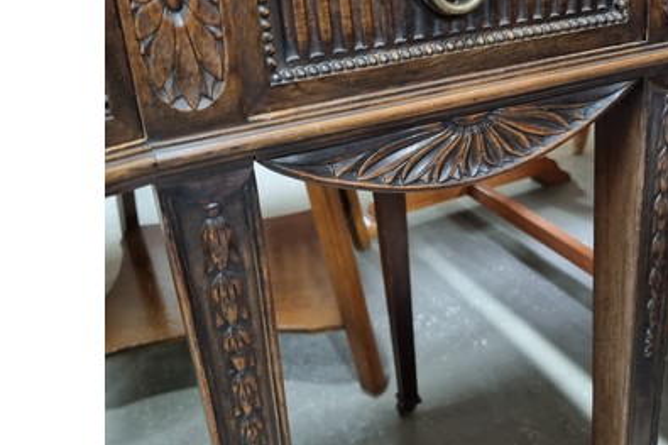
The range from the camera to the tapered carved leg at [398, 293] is 55.2 in.
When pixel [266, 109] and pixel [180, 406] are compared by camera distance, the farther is pixel [180, 406].
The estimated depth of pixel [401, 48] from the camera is 29.3 in.
